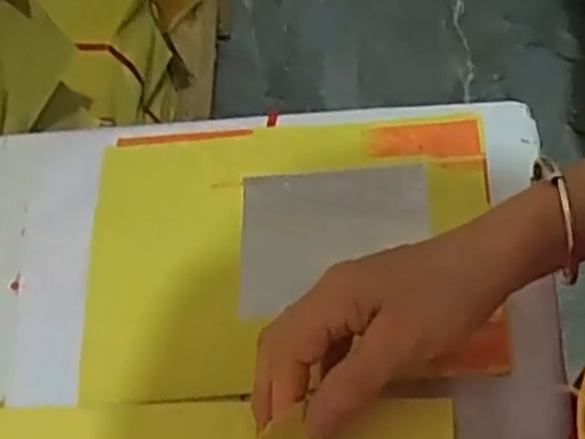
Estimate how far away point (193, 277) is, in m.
0.447
